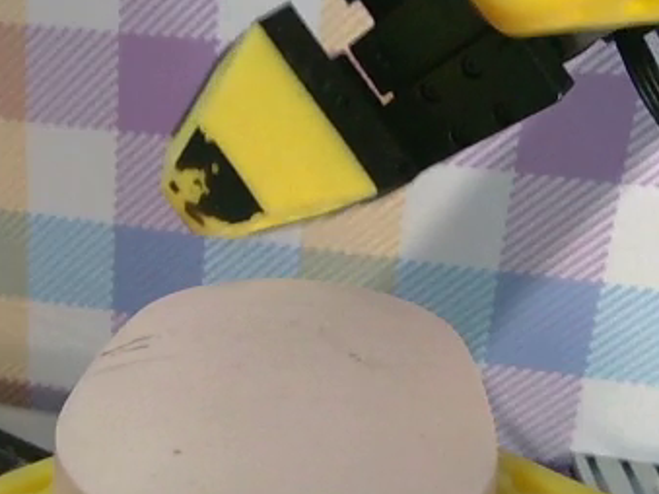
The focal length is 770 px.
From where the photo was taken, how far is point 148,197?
2.282 ft

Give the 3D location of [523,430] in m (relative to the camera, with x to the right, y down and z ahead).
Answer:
(0.177, 0.167, 0.722)

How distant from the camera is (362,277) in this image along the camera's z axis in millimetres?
698

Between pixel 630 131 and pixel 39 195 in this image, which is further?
pixel 39 195

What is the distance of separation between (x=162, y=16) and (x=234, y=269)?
0.24 meters

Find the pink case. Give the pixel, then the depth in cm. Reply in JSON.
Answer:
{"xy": [275, 471], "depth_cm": 5.8}

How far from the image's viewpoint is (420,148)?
22.2 centimetres

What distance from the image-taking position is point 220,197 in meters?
0.18

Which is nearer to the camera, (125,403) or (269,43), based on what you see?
(125,403)

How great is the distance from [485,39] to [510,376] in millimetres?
556

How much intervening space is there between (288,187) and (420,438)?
0.441ft

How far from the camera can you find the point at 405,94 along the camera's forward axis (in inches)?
8.51

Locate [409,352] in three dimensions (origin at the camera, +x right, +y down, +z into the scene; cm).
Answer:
(0.8, 1.1, 8.2)

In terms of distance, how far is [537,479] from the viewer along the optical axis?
0.08 metres

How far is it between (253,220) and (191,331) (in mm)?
104

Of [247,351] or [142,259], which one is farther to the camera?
[142,259]

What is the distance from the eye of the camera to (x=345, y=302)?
94 millimetres

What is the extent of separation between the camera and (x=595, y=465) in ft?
2.31
